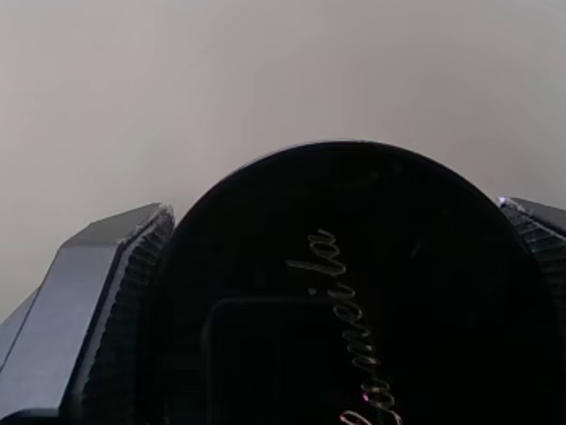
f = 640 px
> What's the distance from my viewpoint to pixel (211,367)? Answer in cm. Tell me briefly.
Depth: 8 centimeters.
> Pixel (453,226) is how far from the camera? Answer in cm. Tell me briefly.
Pixel (453,226) sits about 8 centimeters away.
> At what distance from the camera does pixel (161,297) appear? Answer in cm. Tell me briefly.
Depth: 8 centimeters.
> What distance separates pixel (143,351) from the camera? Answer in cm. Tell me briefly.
It's about 8 centimeters away.
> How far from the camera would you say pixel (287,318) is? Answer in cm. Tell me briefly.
Maybe 8 centimeters.
